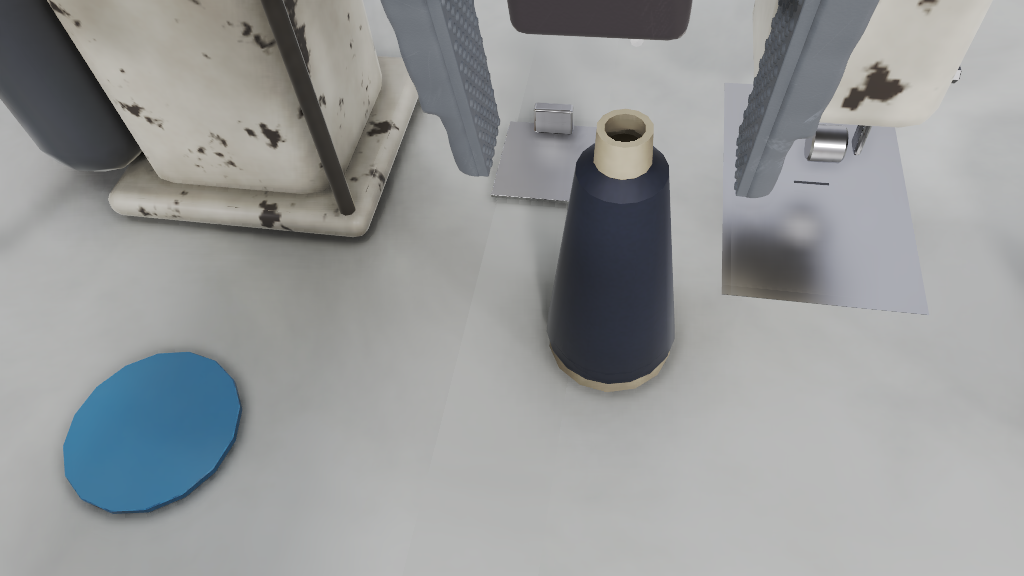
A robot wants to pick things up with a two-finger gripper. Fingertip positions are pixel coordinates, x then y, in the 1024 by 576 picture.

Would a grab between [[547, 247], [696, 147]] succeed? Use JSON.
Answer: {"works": true}

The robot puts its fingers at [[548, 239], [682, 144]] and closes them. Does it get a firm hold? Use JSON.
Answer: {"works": true}

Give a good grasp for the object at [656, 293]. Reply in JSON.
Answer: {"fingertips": [[541, 210], [700, 199]]}

